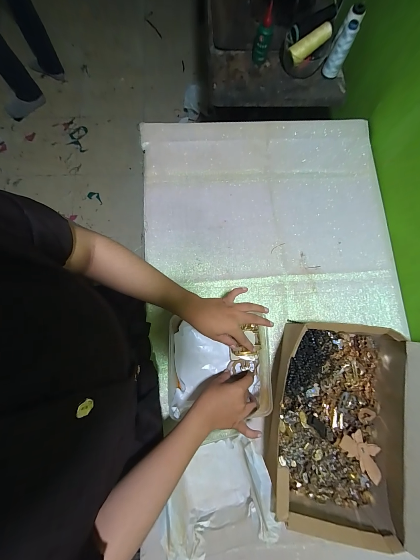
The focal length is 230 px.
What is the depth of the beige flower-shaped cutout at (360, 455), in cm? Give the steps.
Opposite edges: (343, 436), (381, 477)
Physical size ≈ 10.6 cm
Size in the image = sqrt((381 - 343)^2 + (477 - 436)^2) = 56 px
Distance = focal length * physical size / size in the image = 230 * 10.6 / 56 = 43.5 cm
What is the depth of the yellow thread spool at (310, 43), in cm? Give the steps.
Opposite edges: (291, 57), (332, 28)
Physical size ≈ 13.1 cm
Size in the image = sqrt((332 - 291)^2 + (57 - 28)^2) = 50 px
Distance = focal length * physical size / size in the image = 230 * 13.1 / 50 = 60.3 cm
